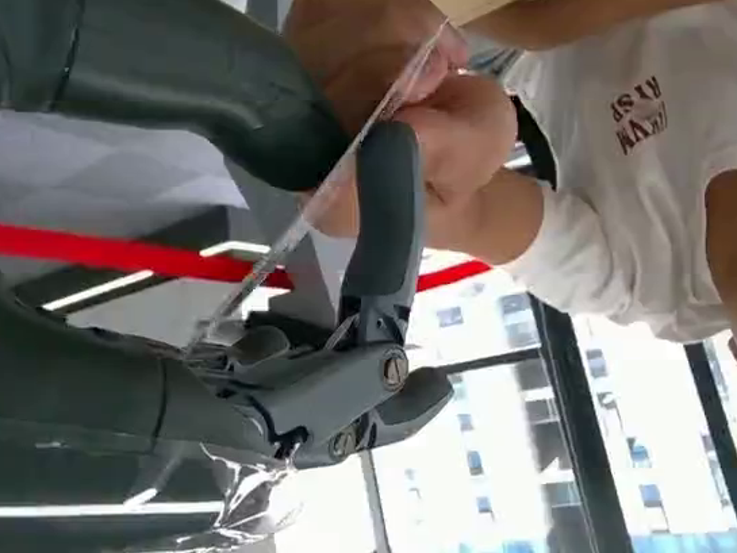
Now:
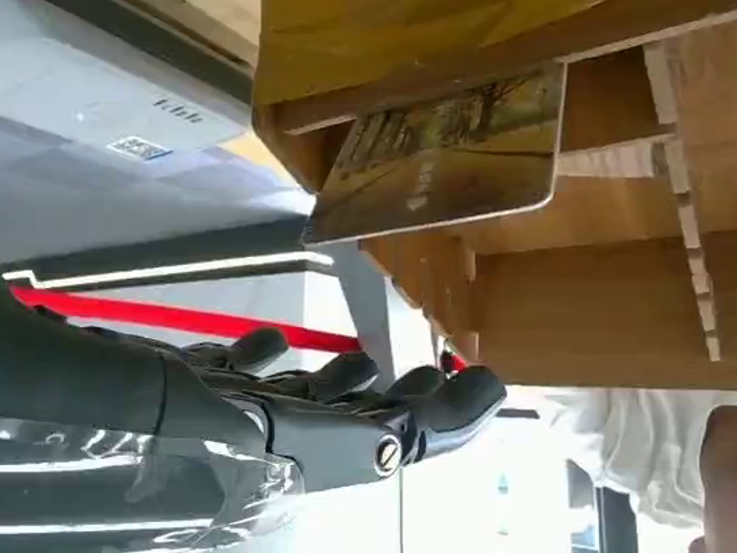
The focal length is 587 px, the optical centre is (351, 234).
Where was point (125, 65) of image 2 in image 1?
out of view
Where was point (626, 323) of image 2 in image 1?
out of view
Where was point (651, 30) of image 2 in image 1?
out of view
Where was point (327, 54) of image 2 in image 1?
out of view
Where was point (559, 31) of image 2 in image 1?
out of view
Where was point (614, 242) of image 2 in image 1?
out of view
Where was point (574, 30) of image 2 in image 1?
out of view
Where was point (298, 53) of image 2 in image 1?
out of view
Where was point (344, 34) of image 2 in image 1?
out of view
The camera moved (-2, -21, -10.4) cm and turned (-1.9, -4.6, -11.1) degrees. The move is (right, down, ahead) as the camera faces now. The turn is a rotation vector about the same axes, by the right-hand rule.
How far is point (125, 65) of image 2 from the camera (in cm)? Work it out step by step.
In image 1: out of view, so can't triangulate
Depth by eye ≈ 22.1 cm
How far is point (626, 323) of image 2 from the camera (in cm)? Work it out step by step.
In image 1: out of view, so can't triangulate
Depth by eye ≈ 24.5 cm
